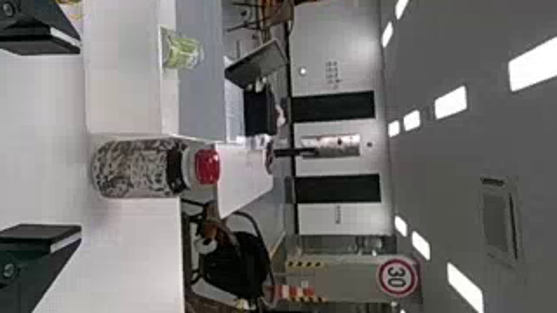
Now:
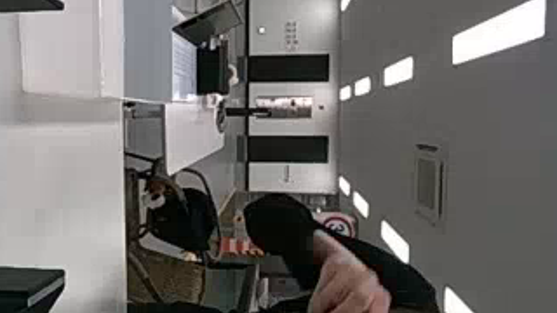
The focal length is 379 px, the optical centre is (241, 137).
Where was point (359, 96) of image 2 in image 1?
[409, 131]
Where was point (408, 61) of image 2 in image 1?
[460, 91]
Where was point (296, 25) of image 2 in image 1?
[337, 64]
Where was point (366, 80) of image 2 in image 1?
[415, 114]
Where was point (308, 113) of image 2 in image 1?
[357, 151]
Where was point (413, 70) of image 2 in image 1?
[467, 100]
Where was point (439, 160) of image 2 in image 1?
[507, 195]
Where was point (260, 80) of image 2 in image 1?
[304, 120]
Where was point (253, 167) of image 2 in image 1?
[302, 209]
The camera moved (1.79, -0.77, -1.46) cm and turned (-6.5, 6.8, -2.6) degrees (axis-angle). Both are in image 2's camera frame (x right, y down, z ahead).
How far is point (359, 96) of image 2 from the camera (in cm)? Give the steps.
Match in image 1: (409, 131)
Lens distortion: small
Without the rotation = (409, 131) rotated by (6.5, -6.8, 2.6) degrees = (360, 95)
Shift in x = 360 - 359 = 1 px, too small to triangulate
Depth ~ 576.6 cm
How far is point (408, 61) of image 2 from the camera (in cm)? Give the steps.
Match in image 1: (460, 91)
Lens distortion: small
Without the rotation = (460, 91) rotated by (6.5, -6.8, 2.6) degrees = (410, 59)
Shift in x = 410 - 408 = 2 px, too small to triangulate
Depth ~ 442.6 cm
